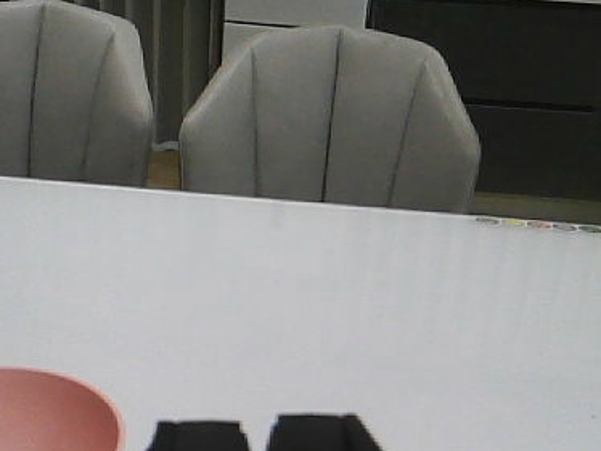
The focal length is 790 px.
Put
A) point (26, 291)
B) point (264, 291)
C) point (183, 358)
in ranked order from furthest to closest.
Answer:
point (264, 291) > point (26, 291) > point (183, 358)

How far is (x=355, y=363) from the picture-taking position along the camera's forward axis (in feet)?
1.84

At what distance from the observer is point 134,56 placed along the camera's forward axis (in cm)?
133.5

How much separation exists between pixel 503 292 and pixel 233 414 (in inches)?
12.70

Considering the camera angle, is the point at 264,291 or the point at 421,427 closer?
the point at 421,427

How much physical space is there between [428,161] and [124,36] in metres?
0.56

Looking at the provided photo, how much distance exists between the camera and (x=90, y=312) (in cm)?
59.9

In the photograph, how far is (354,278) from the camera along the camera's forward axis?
0.71 meters

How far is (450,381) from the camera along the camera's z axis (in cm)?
55.1

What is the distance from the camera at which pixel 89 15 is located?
1.38 meters

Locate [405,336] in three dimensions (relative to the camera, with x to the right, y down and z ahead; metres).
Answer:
(0.080, 0.085, 0.610)

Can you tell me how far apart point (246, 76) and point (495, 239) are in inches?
23.55

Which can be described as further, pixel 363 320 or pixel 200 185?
pixel 200 185

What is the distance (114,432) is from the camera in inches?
14.64

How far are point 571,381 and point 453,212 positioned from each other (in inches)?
26.35

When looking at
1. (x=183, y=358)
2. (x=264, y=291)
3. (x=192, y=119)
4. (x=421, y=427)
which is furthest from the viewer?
(x=192, y=119)

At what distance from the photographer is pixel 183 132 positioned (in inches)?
48.81

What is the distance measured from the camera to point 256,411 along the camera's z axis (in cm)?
48.9

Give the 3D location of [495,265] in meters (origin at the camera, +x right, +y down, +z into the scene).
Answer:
(0.186, 0.039, 0.774)

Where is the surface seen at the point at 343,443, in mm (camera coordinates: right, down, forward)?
(6, 30, 108)

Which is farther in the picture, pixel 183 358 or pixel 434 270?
pixel 434 270

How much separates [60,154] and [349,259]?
0.79 m

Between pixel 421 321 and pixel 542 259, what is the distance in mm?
217
